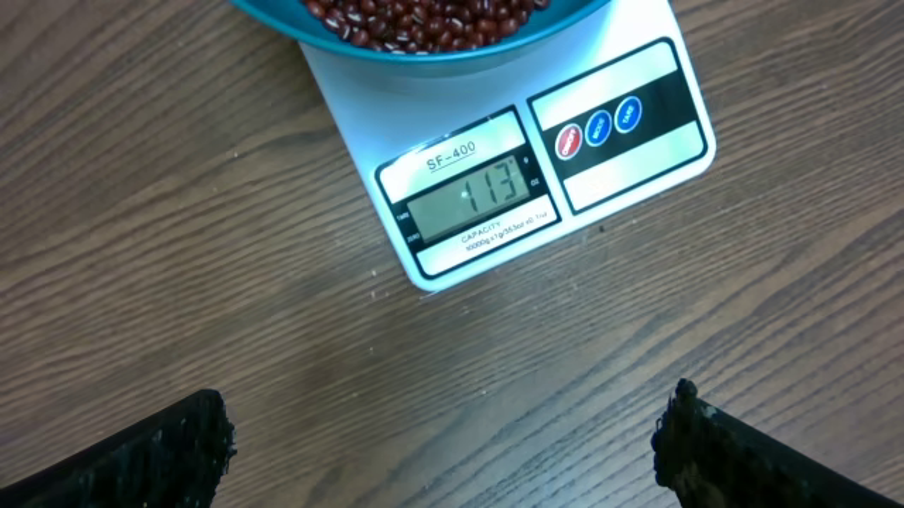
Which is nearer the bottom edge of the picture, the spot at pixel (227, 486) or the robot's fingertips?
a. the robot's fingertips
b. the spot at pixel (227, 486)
b
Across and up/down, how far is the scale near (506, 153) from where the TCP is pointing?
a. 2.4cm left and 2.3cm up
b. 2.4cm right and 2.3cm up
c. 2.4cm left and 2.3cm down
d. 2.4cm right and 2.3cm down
b
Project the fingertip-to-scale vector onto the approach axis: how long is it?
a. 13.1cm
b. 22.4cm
a
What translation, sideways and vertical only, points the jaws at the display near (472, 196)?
0.9cm right and 0.5cm up
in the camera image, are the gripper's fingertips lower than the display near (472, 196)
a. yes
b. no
a
